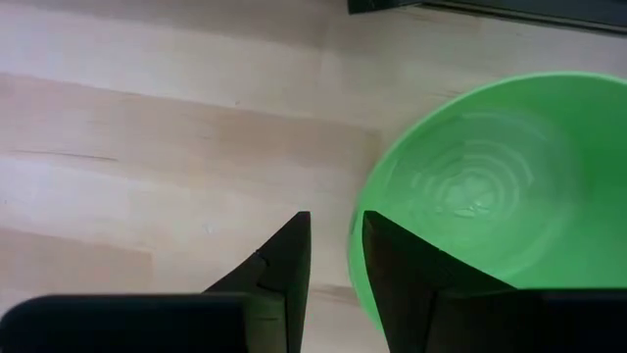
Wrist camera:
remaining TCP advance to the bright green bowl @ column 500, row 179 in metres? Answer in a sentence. The along-axis distance from the fingertips to the bright green bowl works out to 0.032 meters.
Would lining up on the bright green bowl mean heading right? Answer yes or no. yes
